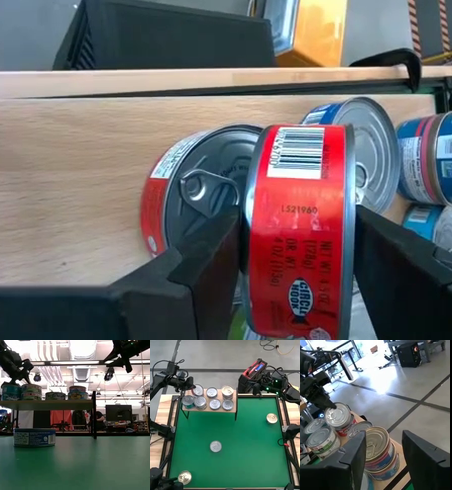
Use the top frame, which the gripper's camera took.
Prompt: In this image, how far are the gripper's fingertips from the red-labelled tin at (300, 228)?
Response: 0.017 meters

